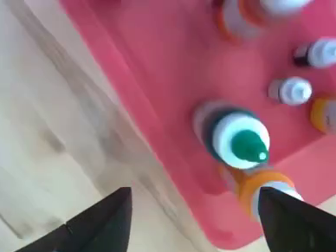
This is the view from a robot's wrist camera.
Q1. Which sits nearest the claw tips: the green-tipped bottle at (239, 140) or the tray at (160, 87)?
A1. the green-tipped bottle

